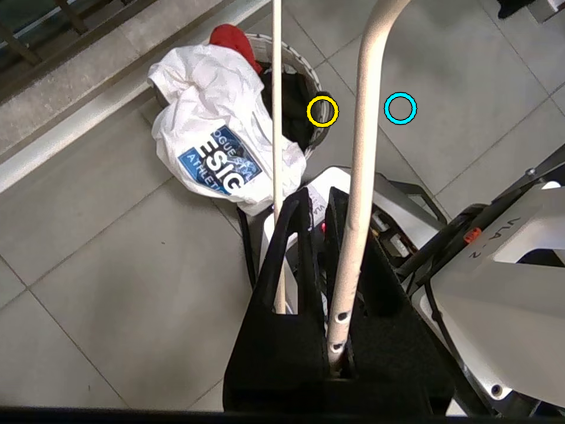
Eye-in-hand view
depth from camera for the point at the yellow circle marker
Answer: 37.1in
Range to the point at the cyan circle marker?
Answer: 52.5in
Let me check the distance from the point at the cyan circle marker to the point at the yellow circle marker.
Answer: 20.2in
